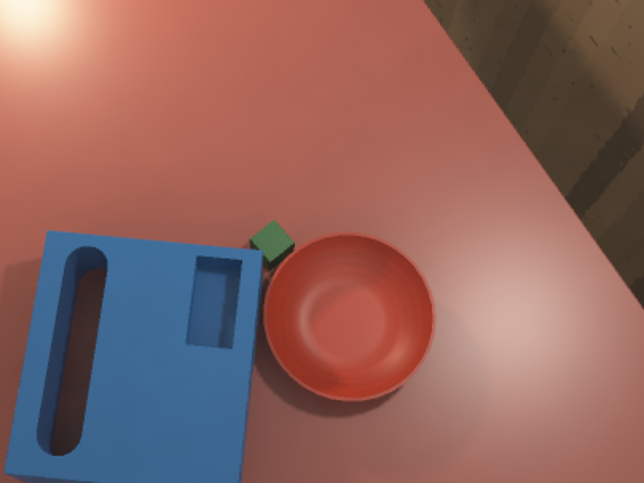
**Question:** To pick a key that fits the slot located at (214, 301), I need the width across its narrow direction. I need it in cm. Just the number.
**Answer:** 4.1

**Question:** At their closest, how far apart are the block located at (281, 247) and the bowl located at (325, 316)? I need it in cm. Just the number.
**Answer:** 0.6

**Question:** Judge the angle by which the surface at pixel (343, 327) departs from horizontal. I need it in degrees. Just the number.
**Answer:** 0

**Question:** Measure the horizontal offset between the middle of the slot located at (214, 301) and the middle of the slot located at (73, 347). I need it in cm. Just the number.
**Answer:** 12.8

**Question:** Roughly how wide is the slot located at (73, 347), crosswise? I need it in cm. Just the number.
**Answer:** 3.8

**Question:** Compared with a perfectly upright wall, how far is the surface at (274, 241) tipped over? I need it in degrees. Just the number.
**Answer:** 90

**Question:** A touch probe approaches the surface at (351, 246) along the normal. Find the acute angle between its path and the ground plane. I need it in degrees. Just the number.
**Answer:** 42

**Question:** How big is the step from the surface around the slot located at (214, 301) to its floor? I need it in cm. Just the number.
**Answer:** 2.8

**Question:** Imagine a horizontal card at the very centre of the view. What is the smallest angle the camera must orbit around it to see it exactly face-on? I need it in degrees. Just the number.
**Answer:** 18

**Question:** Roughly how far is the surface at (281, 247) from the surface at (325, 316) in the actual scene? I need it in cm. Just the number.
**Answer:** 7.7

